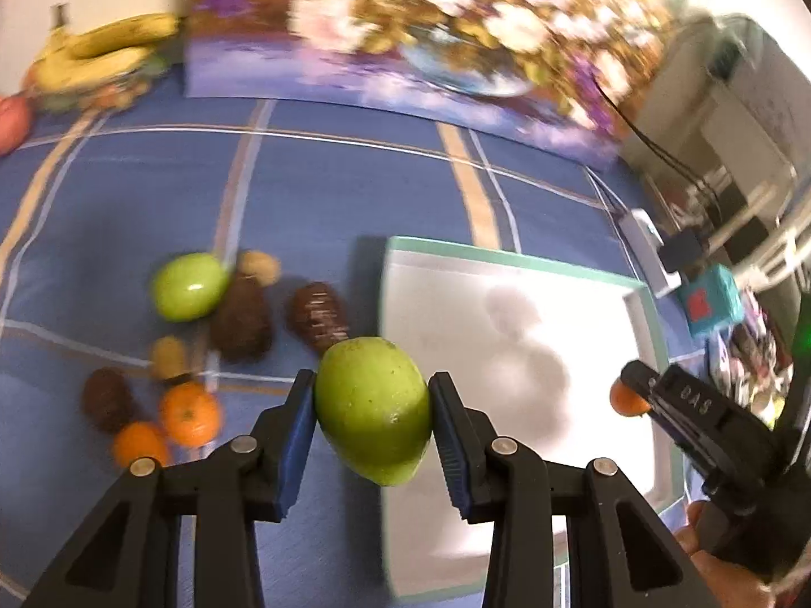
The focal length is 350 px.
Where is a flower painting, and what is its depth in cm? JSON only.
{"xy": [491, 11], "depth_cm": 26.4}
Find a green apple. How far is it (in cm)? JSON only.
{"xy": [371, 398], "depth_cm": 9.5}
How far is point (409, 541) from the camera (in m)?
0.168
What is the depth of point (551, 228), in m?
0.323
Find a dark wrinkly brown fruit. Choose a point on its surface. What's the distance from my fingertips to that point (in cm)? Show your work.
Where the fingertips would meet: pixel (368, 377), depth ≈ 13.1 cm
Dark wrinkly brown fruit: pixel (318, 319), depth ≈ 20.3 cm
Ahead = object depth - fingertip depth = 20.3 - 13.1 = 7.2 cm
Right of the fingertips ≈ -3.0 cm
Down from the fingertips ≈ -1.6 cm
Distance = √(ahead² + right² + down²) = √(7.2² + (-3.0)² + (-1.6)²) = 8.0 cm
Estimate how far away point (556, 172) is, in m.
0.388
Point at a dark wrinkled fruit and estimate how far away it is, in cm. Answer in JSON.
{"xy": [239, 322], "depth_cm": 18.5}
